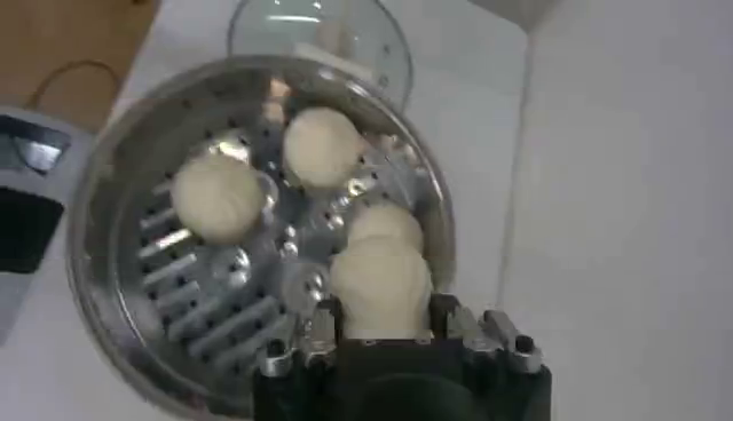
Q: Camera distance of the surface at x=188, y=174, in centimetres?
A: Looks like 30.9cm.
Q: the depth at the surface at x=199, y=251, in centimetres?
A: Maybe 33.5cm.
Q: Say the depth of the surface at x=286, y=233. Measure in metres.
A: 0.361m, roughly.
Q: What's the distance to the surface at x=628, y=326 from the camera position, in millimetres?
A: Close to 378mm.
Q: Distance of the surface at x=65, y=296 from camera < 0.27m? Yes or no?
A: No.
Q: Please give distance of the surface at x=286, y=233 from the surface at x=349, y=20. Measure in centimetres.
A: 41.1cm
